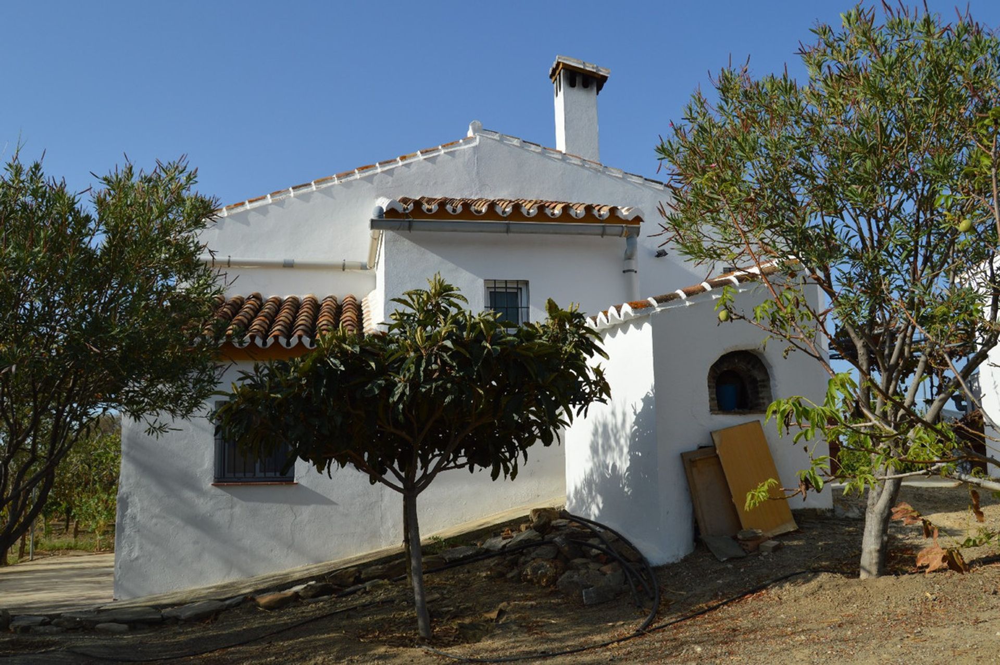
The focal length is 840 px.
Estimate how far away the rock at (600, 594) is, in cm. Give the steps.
Edge pixels: (582, 599), (618, 590)
True span: about 38.4 cm
Apparent span = sqrt((618 - 582)^2 + (599 - 590)^2) = 37 px
Distance from the camera = focal length * true span / apparent span = 840 * 38.4 / 37 = 871.8 cm
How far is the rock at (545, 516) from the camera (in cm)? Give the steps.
Edge pixels: (528, 515), (559, 513)
True span: about 38.9 cm
Apparent span = sqrt((559 - 528)^2 + (515 - 513)^2) = 31 px
Distance from the camera = focal length * true span / apparent span = 840 * 38.9 / 31 = 1054.1 cm
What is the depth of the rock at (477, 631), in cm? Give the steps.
Edge pixels: (456, 629), (494, 627)
True span: about 37.7 cm
Apparent span = sqrt((494 - 456)^2 + (629 - 627)^2) = 38 px
Distance from the camera = focal length * true span / apparent span = 840 * 37.7 / 38 = 833.4 cm
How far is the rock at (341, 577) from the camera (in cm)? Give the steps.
Edge pixels: (327, 581), (360, 572)
True span: about 42.1 cm
Apparent span = sqrt((360 - 327)^2 + (581 - 572)^2) = 34 px
Distance from the camera = focal length * true span / apparent span = 840 * 42.1 / 34 = 1040.1 cm
